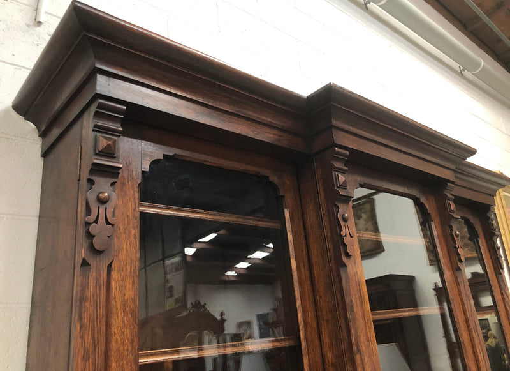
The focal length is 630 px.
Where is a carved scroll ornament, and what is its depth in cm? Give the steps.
Location: (343, 202)
Edges: (338, 148), (344, 262)
Size in pixels = √((344 - 338)² + (262 - 148)²) = 114 px
Real size ≈ 28.7 cm
Distance from the camera = focal length × real size / size in pixels = 630 × 28.7 / 114 = 158.6 cm
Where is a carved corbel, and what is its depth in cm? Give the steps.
Location: (104, 174)
Edges: (99, 251), (109, 102)
Size in pixels = √((109 - 99)² + (251 - 102)²) = 149 px
Real size ≈ 29.4 cm
Distance from the camera = focal length × real size / size in pixels = 630 × 29.4 / 149 = 124.3 cm
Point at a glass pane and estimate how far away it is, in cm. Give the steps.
Location: (213, 287)
Edges: (141, 287), (290, 288)
Size in pixels = √((290 - 141)² + (288 - 287)²) = 149 px
Real size ≈ 33.4 cm
Distance from the camera = focal length × real size / size in pixels = 630 × 33.4 / 149 = 141.2 cm
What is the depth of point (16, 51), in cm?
149.3
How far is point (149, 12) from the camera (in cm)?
176.4
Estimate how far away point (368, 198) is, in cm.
172.6
